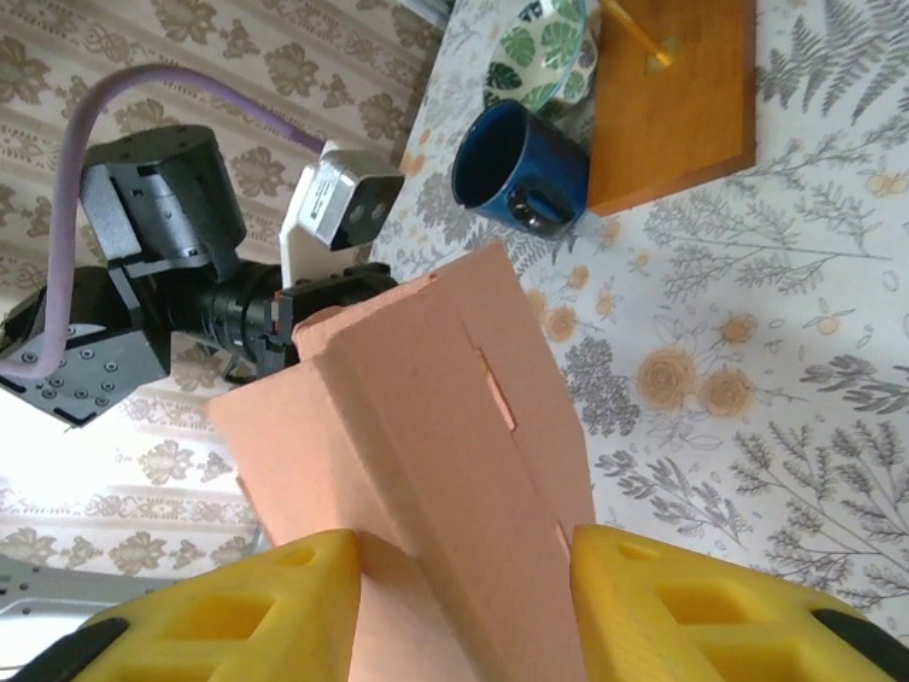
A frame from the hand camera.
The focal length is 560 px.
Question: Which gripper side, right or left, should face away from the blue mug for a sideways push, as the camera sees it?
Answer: left

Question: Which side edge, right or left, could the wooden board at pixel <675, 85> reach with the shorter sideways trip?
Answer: right

